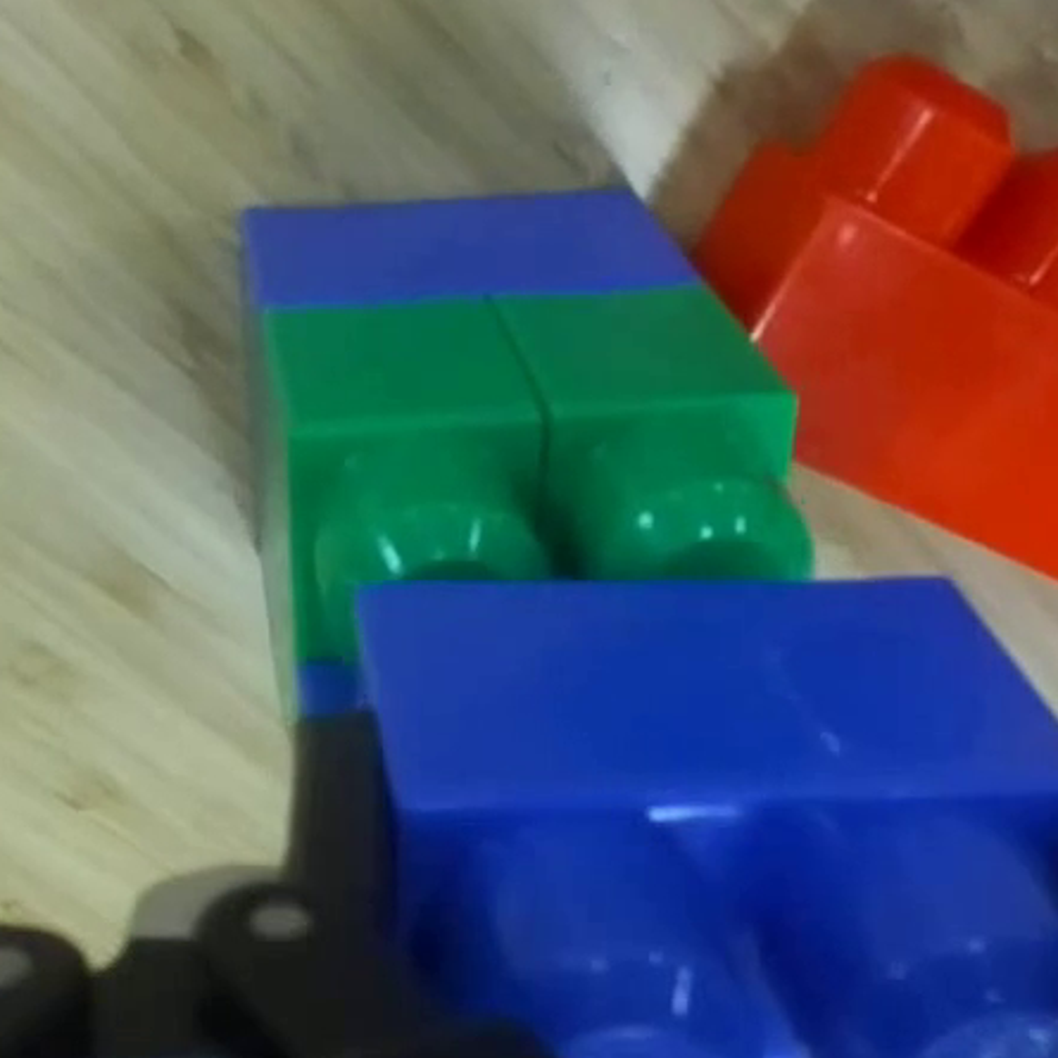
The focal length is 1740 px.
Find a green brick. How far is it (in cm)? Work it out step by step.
Location: (669, 405)
Edges: (546, 450), (795, 422)
Size in pixels = sqrt((795 - 546)^2 + (450 - 422)^2) = 251 px
True size: about 3.1 cm
Distance from the camera = focal length * true size / size in pixels = 1740 * 3.1 / 251 = 21.5 cm
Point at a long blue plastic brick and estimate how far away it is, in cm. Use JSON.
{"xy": [742, 781], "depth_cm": 14.9}
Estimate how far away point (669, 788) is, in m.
0.148
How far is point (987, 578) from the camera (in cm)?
33.0
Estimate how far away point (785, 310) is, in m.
0.261
